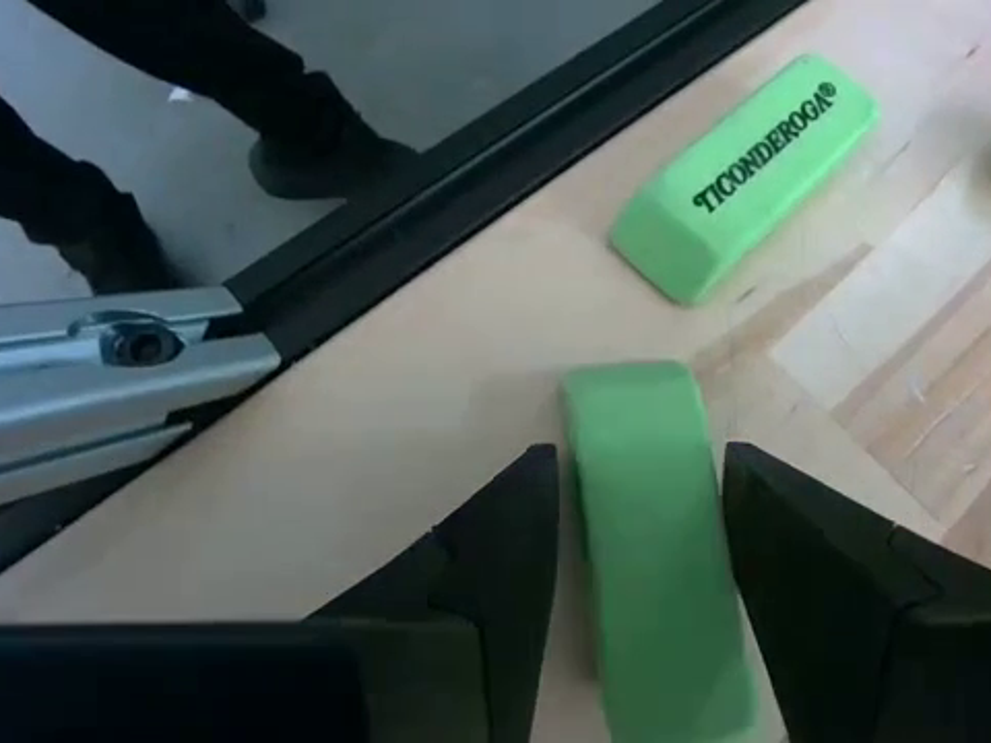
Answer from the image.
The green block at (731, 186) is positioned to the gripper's right.
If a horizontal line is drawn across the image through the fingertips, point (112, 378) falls above it.
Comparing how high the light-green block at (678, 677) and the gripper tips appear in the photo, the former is lower.
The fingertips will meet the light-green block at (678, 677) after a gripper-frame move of 0 in right, 1 in down and 1 in back.
